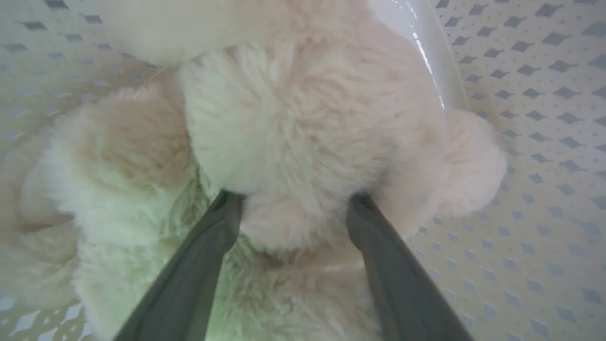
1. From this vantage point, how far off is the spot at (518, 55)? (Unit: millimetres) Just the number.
105
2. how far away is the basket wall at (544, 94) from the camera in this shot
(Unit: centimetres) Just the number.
10.1
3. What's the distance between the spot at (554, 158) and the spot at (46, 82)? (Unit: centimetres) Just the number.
25.7
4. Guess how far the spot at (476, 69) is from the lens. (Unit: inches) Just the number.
5.1
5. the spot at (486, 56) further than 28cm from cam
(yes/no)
no
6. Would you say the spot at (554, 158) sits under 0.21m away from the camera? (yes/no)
yes
